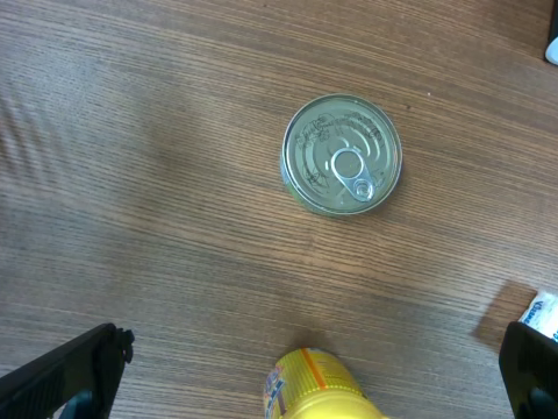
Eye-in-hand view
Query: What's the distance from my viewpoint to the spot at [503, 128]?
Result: 27.5 centimetres
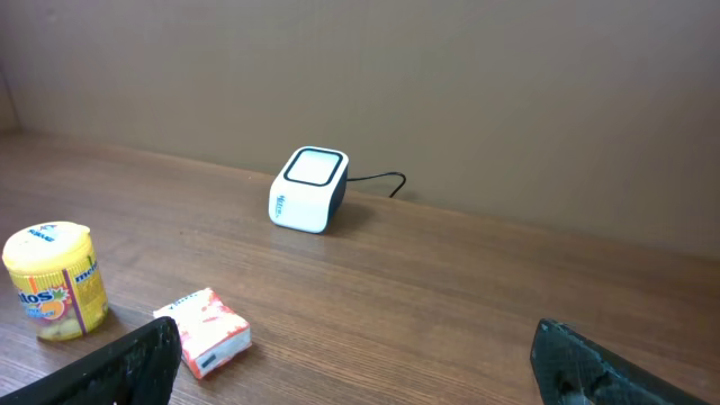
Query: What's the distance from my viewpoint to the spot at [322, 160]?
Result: 55.1 centimetres
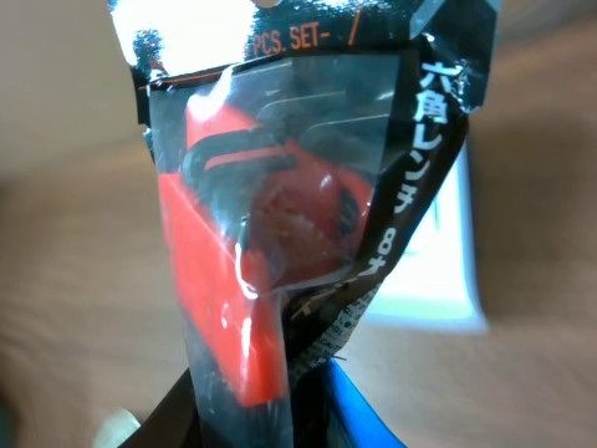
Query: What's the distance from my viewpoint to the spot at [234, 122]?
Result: 7.3 centimetres
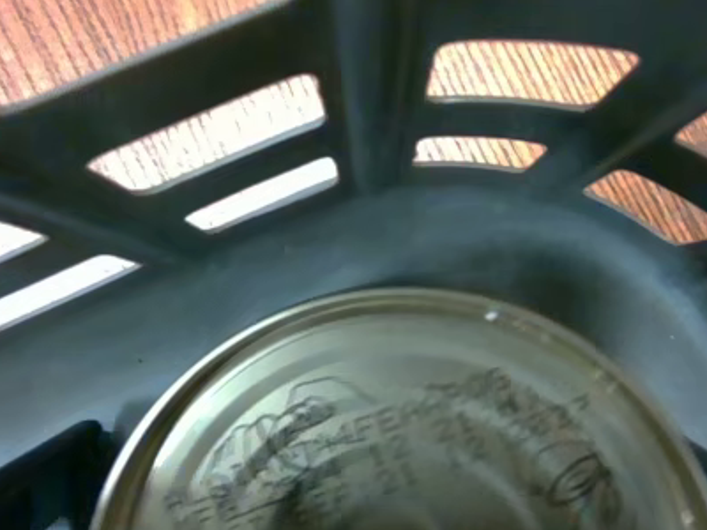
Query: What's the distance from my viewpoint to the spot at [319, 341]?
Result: 7.2 centimetres
